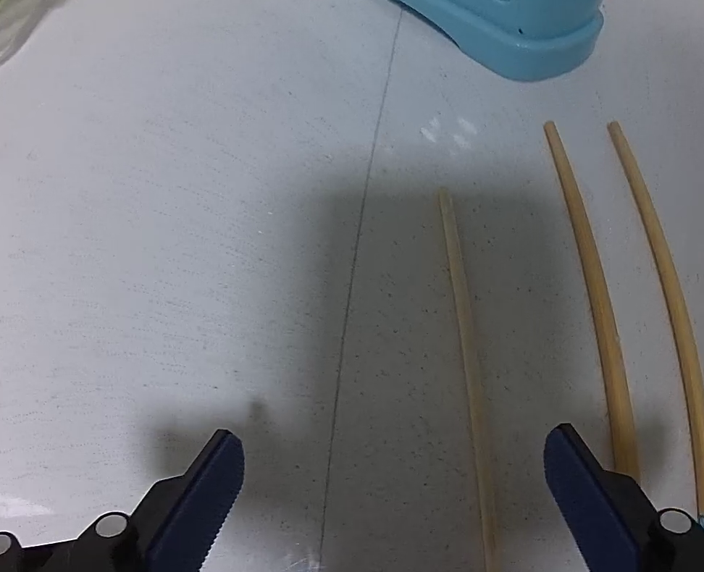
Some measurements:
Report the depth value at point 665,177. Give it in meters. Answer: 0.156 m
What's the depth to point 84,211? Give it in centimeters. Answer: 17.4 cm
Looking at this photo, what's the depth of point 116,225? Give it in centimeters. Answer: 16.9 cm
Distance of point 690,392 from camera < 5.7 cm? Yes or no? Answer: no
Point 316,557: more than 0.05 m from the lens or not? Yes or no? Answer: yes
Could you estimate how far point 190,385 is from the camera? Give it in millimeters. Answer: 141 mm
